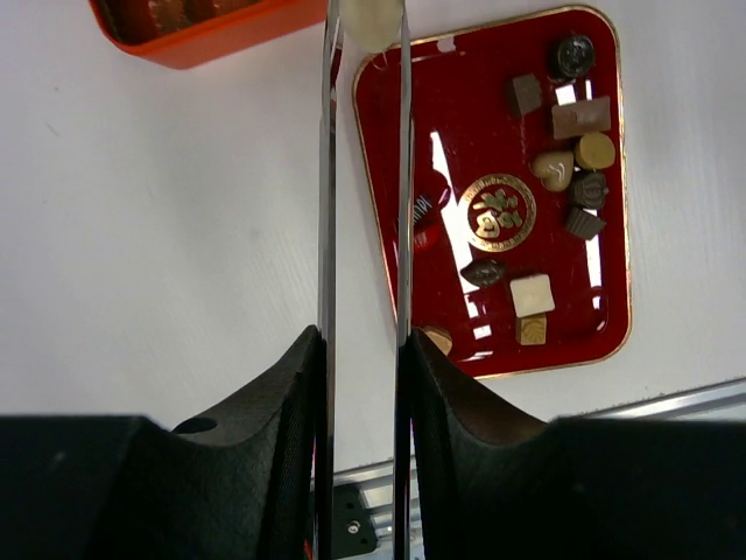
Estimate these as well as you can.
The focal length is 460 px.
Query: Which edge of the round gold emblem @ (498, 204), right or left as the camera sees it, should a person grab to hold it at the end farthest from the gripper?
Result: right
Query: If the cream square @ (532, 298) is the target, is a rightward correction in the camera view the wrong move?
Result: no
